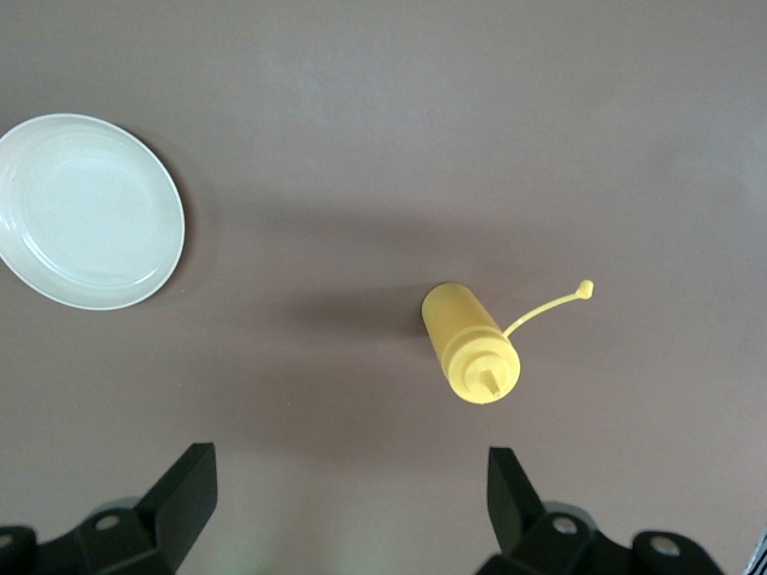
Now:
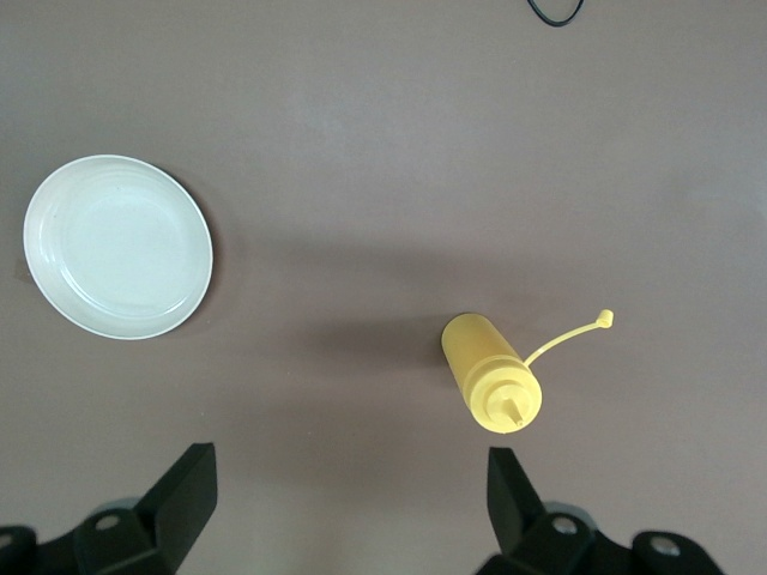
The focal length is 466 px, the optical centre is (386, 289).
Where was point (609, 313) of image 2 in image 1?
[589, 283]
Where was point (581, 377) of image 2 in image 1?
[561, 347]
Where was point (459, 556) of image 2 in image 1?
[438, 520]
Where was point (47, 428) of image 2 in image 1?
[18, 400]
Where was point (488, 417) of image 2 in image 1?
[466, 388]
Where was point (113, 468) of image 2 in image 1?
[89, 440]
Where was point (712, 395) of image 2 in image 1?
[687, 364]
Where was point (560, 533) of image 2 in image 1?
on the gripper
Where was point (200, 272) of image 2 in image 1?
[172, 240]
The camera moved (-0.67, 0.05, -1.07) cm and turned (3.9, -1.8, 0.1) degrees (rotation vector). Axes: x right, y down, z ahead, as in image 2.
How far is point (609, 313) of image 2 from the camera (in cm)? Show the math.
Match in image 1: (589, 283)
Lens distortion: small
With the camera's turn undone = (589, 283) rotated by (-3.9, 1.8, -0.1) degrees = (607, 315)
Disparity in x = 607 − 609 = -2 px, too small to triangulate
Depth ≈ 40.4 cm
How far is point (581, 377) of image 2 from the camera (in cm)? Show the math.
Match in image 1: (561, 347)
Lens distortion: small
With the camera's turn undone = (561, 347) rotated by (-3.9, 1.8, -0.1) degrees = (580, 380)
Disparity in y = 380 − 377 = 3 px, too small to triangulate
Depth ≈ 56.4 cm
